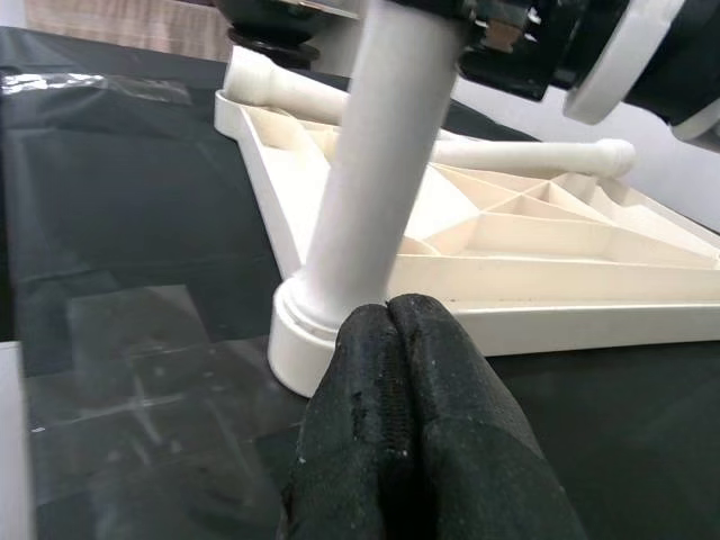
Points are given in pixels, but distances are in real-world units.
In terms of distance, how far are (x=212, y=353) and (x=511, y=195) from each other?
25.8 cm

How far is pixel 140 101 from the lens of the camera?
1.424ft

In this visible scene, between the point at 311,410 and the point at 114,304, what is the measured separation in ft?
0.551

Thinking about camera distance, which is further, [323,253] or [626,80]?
[323,253]

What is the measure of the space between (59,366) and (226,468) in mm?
74

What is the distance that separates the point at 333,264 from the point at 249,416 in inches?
2.62

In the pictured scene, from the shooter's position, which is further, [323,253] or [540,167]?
[540,167]

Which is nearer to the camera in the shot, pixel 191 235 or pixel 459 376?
pixel 459 376

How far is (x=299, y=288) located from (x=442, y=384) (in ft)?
0.344

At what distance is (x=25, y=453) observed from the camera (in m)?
0.135

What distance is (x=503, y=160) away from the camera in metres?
0.426

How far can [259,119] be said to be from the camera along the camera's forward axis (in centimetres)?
38.3

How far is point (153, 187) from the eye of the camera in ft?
1.001

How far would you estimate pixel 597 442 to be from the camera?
8.19 inches

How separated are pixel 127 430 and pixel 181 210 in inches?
6.61

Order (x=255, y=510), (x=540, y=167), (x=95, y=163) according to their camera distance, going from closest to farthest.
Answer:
(x=255, y=510) < (x=95, y=163) < (x=540, y=167)

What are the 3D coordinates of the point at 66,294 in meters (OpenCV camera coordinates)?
(-0.130, 0.010, 0.198)

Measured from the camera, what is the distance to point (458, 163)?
0.408 meters

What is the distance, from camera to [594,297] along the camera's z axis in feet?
0.878

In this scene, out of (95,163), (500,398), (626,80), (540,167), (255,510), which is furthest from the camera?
(540,167)

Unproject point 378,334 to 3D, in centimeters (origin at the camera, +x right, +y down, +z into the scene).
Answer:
(0.2, 1.1, 7.7)

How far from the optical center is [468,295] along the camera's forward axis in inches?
9.22

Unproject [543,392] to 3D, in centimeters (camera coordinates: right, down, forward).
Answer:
(8.5, 5.8, 22.1)
